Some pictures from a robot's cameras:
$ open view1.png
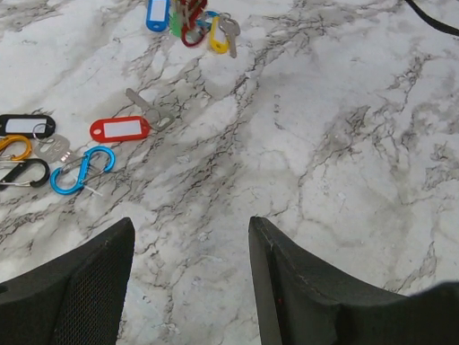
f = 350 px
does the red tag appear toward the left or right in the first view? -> left
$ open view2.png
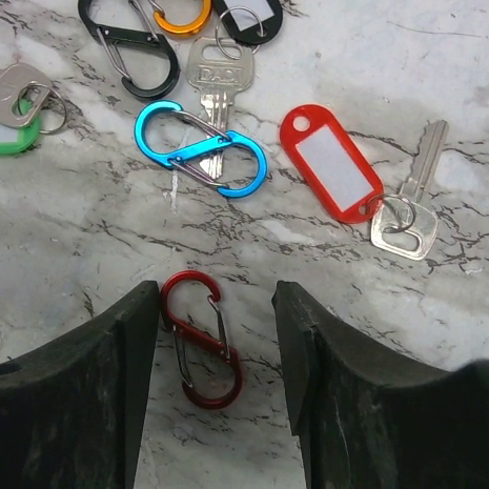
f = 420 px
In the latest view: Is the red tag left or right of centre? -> right
